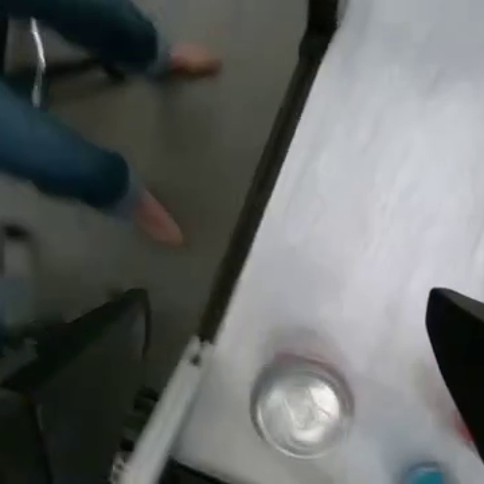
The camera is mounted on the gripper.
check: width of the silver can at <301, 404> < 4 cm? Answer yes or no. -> No
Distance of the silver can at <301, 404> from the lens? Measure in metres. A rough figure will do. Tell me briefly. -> In this image, the depth of the silver can at <301, 404> is roughly 0.38 m.
